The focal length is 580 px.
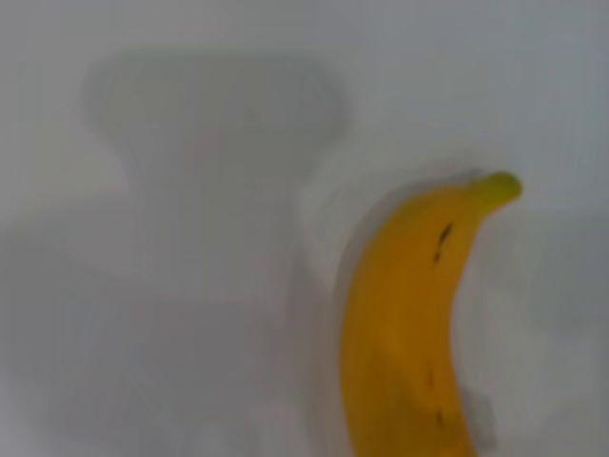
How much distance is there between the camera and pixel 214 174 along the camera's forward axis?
19.5 centimetres

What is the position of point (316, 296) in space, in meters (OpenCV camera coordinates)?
(0.006, 0.023, 0.202)

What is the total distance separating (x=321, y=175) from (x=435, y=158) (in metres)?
0.048

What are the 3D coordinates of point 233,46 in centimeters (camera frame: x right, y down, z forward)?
(-2.2, -6.4, 20.1)

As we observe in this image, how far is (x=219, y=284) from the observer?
0.629 ft

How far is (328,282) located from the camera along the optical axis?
204 millimetres

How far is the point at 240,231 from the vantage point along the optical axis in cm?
19.6

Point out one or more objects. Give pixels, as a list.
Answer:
- banana (409, 315)

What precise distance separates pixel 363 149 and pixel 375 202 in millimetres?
20

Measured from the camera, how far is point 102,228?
182mm

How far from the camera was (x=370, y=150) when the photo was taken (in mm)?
215

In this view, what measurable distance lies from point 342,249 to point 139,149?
0.253 ft

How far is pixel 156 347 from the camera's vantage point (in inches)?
7.24

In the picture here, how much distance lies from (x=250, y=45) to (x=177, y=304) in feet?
0.304

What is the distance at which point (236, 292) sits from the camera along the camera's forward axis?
193 mm
